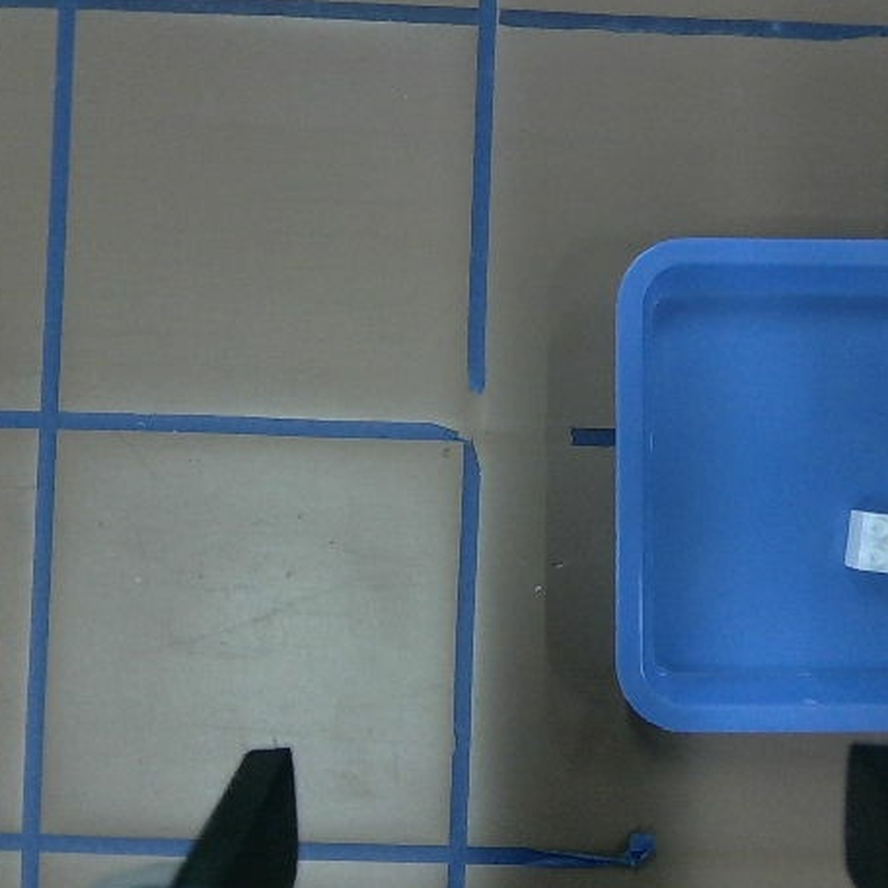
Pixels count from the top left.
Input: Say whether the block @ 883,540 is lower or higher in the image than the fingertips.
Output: higher
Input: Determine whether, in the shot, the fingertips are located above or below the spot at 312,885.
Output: above
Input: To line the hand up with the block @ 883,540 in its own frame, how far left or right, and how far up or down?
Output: 195mm right, then 38mm down
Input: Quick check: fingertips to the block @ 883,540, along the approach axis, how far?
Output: 334mm
